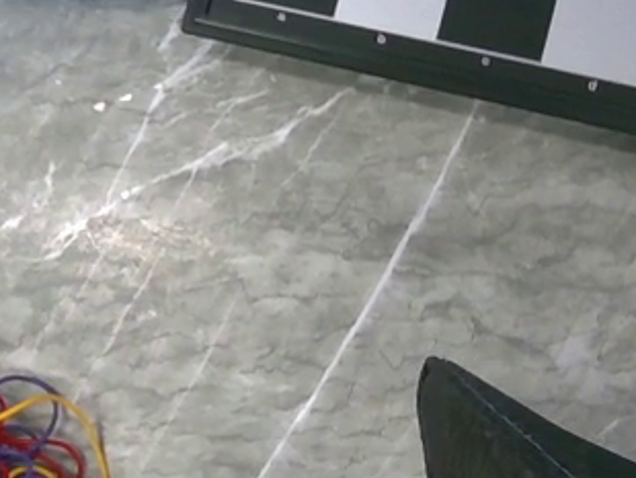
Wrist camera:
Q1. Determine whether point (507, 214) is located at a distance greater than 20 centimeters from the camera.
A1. Yes

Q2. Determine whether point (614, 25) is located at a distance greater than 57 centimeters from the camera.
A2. No

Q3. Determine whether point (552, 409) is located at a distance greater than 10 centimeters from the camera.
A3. Yes

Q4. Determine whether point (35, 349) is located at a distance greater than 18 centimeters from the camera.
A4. Yes

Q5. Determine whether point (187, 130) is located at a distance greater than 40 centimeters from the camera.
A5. No

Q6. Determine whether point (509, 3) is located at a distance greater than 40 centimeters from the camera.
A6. No

